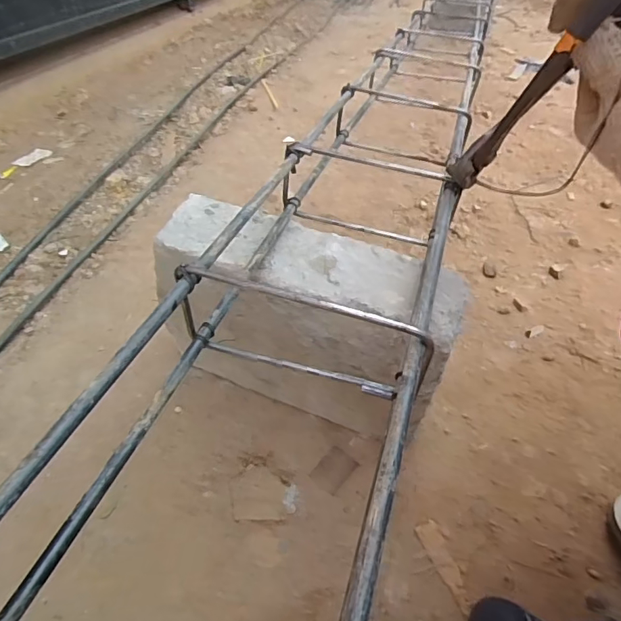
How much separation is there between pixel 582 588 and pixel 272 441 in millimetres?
305

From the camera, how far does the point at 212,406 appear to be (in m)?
0.505

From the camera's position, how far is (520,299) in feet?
2.288

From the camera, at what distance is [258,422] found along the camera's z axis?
0.498 metres

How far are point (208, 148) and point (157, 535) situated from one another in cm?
82.6

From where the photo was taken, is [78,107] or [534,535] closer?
[534,535]

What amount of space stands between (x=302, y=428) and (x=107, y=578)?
0.704ft

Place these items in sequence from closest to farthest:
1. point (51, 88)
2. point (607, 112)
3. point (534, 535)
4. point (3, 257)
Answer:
point (607, 112) → point (534, 535) → point (3, 257) → point (51, 88)

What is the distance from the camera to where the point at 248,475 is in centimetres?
45.4

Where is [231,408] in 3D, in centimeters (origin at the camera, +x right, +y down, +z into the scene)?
(-8.5, 10.5, 50.6)

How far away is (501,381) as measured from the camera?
1.919ft

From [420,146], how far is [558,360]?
0.629 metres

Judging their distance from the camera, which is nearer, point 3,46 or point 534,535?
point 534,535

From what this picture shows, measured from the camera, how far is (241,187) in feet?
2.874

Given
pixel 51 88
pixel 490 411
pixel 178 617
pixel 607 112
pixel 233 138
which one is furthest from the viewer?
pixel 51 88

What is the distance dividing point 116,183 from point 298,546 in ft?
2.436

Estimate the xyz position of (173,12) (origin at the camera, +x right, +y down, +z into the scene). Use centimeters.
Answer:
(-53.5, -116.5, 185.3)

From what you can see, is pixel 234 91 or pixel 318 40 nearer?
pixel 234 91

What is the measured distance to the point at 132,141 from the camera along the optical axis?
3.453 ft

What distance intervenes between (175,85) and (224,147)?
1.427 feet

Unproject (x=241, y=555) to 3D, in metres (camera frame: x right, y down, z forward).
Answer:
(-0.060, 0.210, 0.408)

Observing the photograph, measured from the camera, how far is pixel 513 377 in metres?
0.590

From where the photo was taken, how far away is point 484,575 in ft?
1.376
